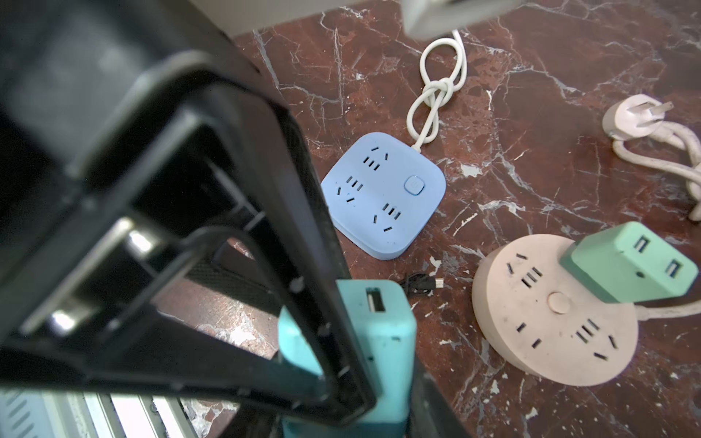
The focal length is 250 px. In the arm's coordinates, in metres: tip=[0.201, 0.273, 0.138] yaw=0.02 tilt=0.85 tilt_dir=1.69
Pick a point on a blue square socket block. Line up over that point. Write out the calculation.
Blue square socket block: at (383, 187)
Going straight down, the gripper lands at: (338, 361)
Error right in the picture ≈ 0.029 m
Error up in the picture ≈ 0.121 m
Picture right, in the arm's axes = (cos(yaw), sin(yaw)) = (cos(0.02), sin(0.02)) = (1.000, 0.020)
Picture up, in the arm's axes = (-sin(yaw), cos(yaw)) = (-0.020, 1.000)
Move = error right × picture right + error up × picture up = 0.029 × (1.000, 0.020) + 0.121 × (-0.020, 1.000) = (0.027, 0.122) m
Goal = tip + move = (0.201, 0.273) + (0.027, 0.122) = (0.228, 0.395) m
Distance to move = √(0.027² + 0.122²) = 0.125 m
Lined up before moving (within 0.02 m)? 0.125 ≥ 0.02, so no
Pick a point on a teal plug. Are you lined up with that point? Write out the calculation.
Teal plug: at (624, 262)
Going straight down, the gripper lands at: (338, 361)
Error right in the picture ≈ 0.167 m
Error up in the picture ≈ 0.046 m
Picture right, in the arm's axes = (cos(yaw), sin(yaw)) = (cos(0.02), sin(0.02)) = (1.000, 0.020)
Picture up, in the arm's axes = (-sin(yaw), cos(yaw)) = (-0.020, 1.000)
Move = error right × picture right + error up × picture up = 0.167 × (1.000, 0.020) + 0.046 × (-0.020, 1.000) = (0.166, 0.049) m
Goal = tip + move = (0.201, 0.273) + (0.166, 0.049) = (0.367, 0.322) m
Distance to move = √(0.166² + 0.049²) = 0.173 m
Lined up (within 0.02 m)? 0.173 ≥ 0.02, so no
